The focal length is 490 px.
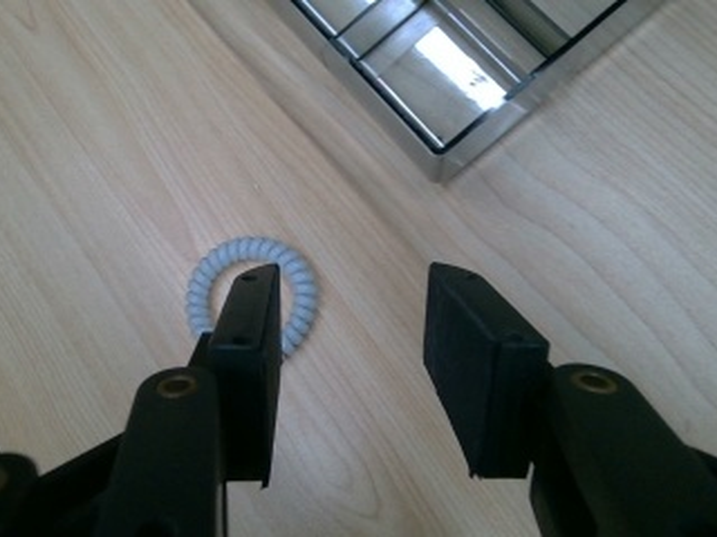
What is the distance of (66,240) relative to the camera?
0.20 meters

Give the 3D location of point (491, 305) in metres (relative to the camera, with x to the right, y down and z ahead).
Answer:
(0.022, 0.006, 0.082)

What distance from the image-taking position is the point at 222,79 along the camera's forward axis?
0.665 feet

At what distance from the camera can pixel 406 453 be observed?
180mm

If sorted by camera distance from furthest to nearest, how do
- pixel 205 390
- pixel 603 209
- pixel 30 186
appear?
1. pixel 30 186
2. pixel 603 209
3. pixel 205 390

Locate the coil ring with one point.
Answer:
(303, 296)

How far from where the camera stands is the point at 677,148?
7.20 inches

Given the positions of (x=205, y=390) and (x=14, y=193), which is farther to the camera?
(x=14, y=193)

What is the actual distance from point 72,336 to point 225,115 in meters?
0.11

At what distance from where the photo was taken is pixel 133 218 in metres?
0.20

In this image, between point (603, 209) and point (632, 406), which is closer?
point (632, 406)

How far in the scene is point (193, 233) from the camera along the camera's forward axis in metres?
0.20

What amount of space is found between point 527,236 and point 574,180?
0.087 ft

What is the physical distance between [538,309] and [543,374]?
0.11 metres

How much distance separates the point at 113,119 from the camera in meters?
0.21

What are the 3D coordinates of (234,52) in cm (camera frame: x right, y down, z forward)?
(-5.3, -9.3, 20.4)

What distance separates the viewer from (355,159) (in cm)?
19.4

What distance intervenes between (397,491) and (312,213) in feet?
0.36
